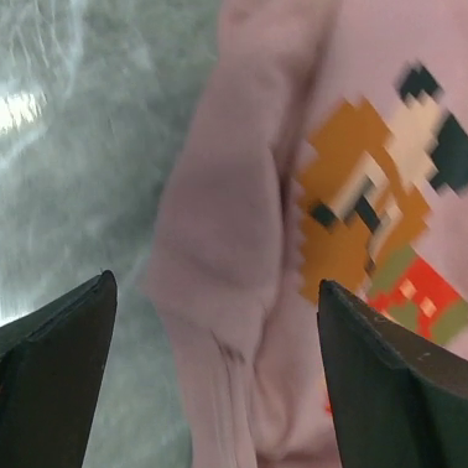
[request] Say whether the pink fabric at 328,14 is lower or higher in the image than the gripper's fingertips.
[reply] Higher.
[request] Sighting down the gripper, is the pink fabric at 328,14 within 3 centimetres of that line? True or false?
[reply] False.
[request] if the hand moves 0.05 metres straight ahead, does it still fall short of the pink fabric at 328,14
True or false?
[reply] True.
